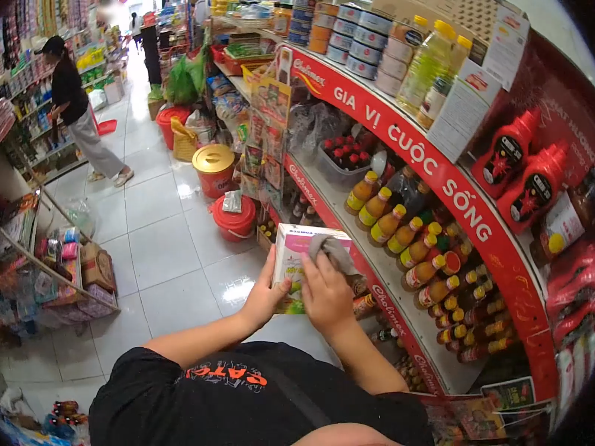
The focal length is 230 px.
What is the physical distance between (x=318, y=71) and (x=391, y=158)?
324 millimetres

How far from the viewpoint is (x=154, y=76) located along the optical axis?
2.150m

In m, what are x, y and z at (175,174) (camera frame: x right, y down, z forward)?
(-1.131, -0.442, 1.872)

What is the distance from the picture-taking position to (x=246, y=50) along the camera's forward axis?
1.161 m

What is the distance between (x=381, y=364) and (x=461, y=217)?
0.281m

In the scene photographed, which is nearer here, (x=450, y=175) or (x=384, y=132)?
(x=450, y=175)

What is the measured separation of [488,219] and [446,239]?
277 millimetres

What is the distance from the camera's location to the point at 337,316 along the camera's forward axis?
0.316 metres

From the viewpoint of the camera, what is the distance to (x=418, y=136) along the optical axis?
34.3 cm

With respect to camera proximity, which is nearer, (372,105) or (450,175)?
(450,175)

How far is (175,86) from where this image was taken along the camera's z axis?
1.746 m

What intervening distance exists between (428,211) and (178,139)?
6.790 ft

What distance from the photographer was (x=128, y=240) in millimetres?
1413

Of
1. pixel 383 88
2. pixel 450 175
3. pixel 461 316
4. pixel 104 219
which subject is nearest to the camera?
pixel 450 175

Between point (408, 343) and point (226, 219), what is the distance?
121.2 centimetres

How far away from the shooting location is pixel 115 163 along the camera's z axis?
162.8 cm

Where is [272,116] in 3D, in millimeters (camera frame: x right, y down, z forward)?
(-84, -379, 749)

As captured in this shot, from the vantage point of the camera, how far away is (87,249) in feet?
3.173

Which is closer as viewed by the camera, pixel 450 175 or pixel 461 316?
pixel 450 175

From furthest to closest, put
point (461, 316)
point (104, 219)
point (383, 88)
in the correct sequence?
point (104, 219) → point (461, 316) → point (383, 88)

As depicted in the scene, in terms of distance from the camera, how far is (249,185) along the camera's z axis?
1.041 m

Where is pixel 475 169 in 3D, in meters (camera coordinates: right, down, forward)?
(0.310, -0.085, 0.298)

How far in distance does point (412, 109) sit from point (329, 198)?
392 millimetres
